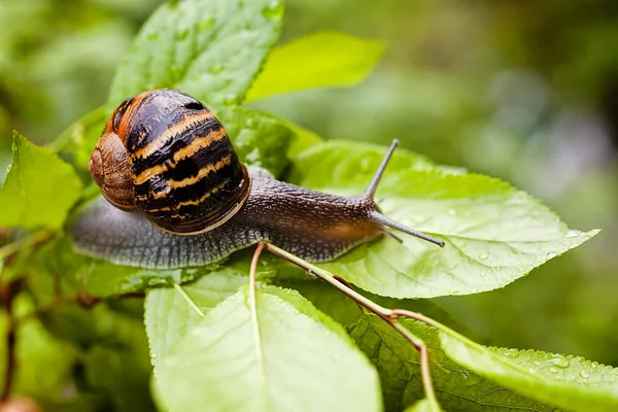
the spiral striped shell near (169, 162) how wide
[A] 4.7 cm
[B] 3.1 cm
B

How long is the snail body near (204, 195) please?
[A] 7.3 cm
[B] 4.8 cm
A

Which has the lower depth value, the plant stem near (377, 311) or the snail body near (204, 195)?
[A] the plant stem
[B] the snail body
A

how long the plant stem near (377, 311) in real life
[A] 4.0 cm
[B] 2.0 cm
A

